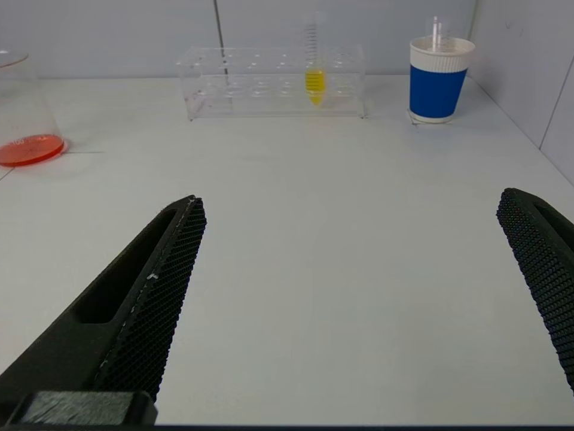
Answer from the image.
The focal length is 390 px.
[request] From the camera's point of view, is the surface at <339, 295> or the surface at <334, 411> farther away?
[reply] It's the surface at <339, 295>.
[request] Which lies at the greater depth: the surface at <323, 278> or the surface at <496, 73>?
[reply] The surface at <496, 73> is more distant.
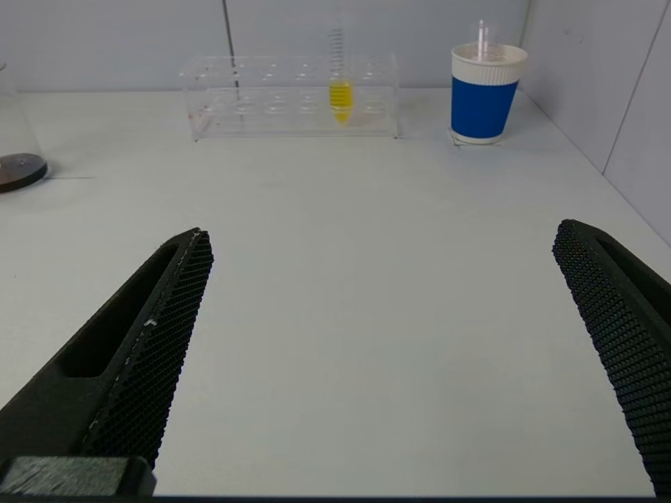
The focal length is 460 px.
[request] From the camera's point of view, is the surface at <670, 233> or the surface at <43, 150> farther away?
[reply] It's the surface at <43, 150>.
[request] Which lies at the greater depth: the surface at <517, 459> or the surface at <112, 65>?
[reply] The surface at <112, 65> is more distant.
